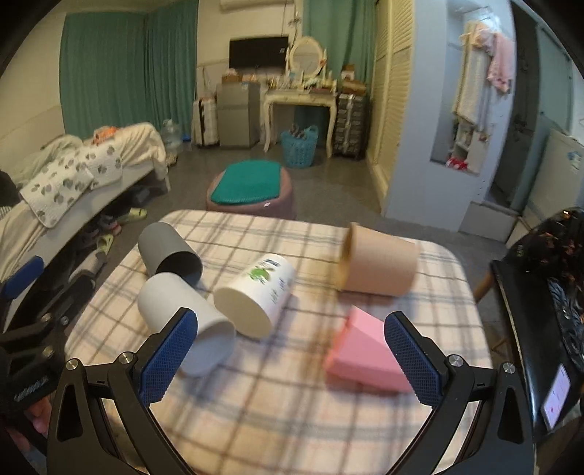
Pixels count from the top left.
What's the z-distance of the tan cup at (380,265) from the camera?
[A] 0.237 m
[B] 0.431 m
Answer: [A] 0.237 m
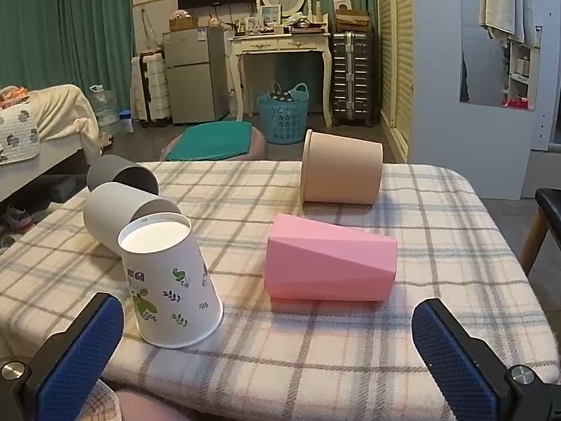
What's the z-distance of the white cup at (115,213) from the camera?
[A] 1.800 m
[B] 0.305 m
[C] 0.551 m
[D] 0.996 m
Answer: [B] 0.305 m
